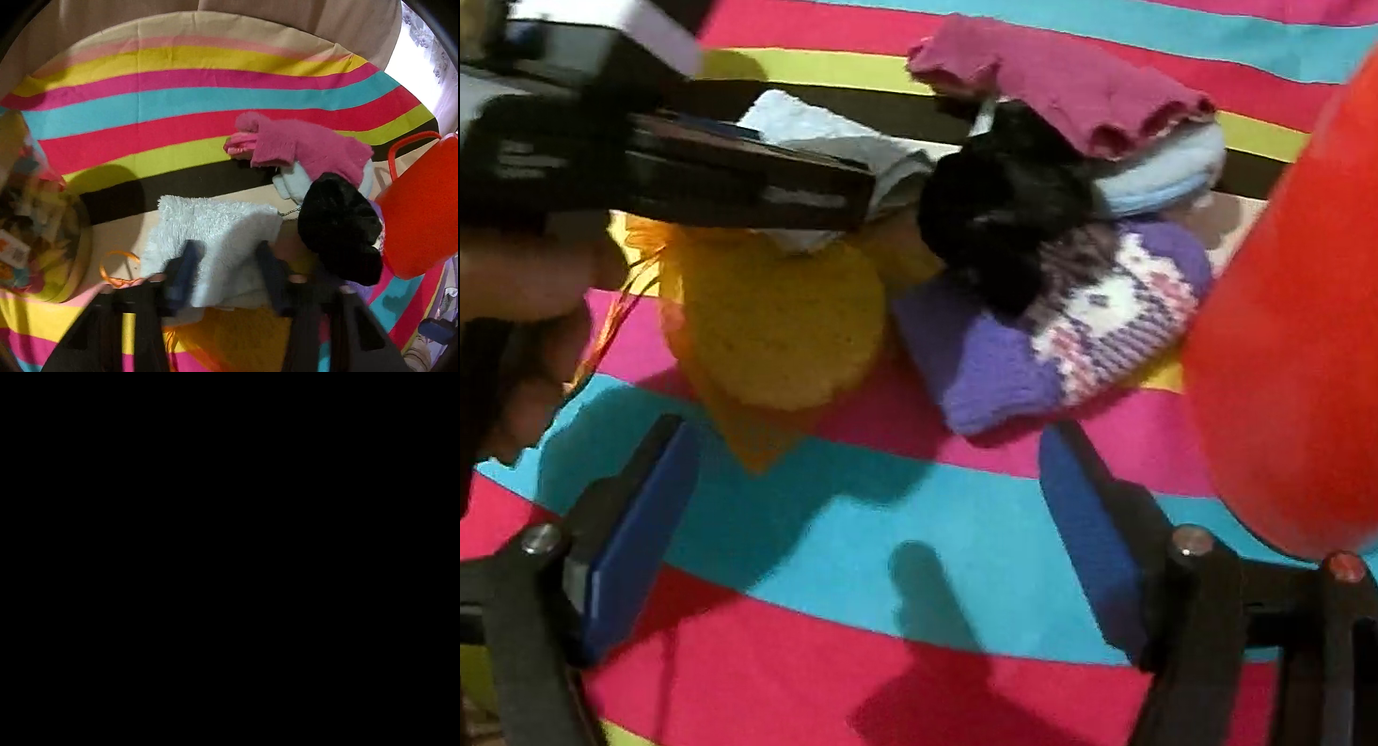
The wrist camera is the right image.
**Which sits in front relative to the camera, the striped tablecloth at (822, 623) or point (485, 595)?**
Point (485, 595).

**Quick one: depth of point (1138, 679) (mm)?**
171 millimetres.

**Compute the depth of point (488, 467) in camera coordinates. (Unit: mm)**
201 millimetres.

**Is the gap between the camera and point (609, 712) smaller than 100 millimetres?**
No.

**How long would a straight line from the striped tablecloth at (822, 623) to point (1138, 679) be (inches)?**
4.3 inches.

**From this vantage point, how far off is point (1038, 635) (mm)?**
180 millimetres.

